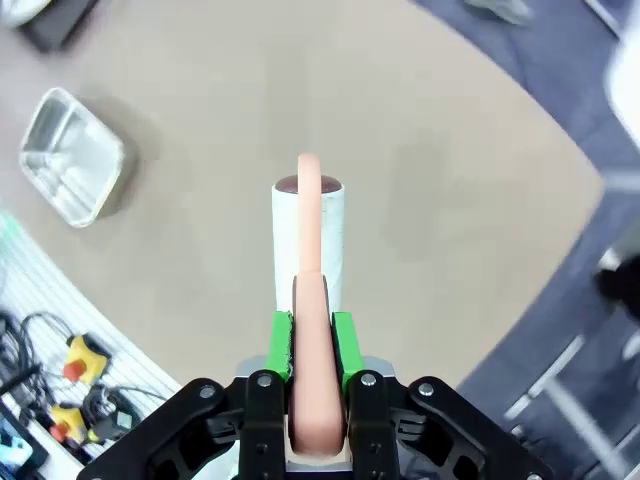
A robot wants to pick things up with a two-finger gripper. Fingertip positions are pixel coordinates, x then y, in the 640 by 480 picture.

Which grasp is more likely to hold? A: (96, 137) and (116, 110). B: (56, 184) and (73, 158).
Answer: A

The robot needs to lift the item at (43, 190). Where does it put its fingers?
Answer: [[95, 130], [107, 109]]

